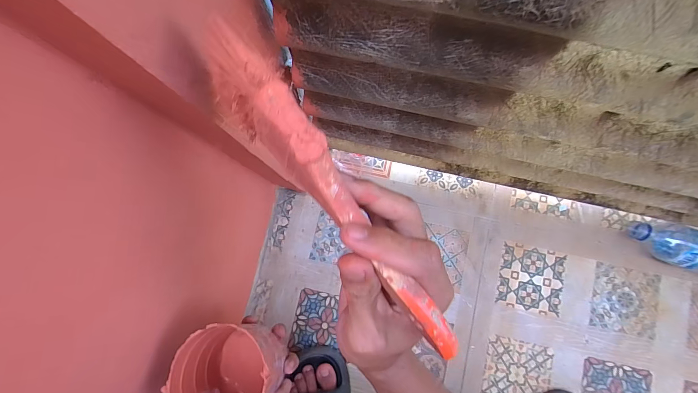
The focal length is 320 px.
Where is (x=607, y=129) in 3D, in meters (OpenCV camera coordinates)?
(0.239, -0.062, 0.300)

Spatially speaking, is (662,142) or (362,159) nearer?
(662,142)

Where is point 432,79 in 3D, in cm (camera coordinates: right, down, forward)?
(7.7, -10.7, 29.8)

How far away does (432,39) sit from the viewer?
0.764ft

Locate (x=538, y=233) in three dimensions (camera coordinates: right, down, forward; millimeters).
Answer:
(338, 66, 580)

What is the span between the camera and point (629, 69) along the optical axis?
22.3cm

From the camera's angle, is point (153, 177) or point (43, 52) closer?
point (43, 52)

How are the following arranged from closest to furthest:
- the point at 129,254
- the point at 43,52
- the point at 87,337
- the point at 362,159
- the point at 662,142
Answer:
the point at 43,52
the point at 87,337
the point at 129,254
the point at 662,142
the point at 362,159

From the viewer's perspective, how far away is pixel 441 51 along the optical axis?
0.238 metres

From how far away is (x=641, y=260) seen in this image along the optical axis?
1.866 ft

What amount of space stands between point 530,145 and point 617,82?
0.491ft

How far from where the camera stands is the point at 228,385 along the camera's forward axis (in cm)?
38.5

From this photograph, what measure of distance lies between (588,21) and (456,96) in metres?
0.136

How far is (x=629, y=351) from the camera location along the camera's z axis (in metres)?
0.554

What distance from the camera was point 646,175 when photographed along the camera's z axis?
36.9 centimetres

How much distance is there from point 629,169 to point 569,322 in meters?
0.325

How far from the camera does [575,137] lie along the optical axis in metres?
0.314

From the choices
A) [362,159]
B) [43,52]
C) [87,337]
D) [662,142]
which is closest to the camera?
[43,52]

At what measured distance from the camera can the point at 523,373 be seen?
551 millimetres

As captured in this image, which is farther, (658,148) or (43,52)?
(658,148)

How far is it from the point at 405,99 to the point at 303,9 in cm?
12.7

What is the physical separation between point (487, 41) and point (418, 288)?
6.96 inches

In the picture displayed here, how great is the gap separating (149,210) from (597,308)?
690mm
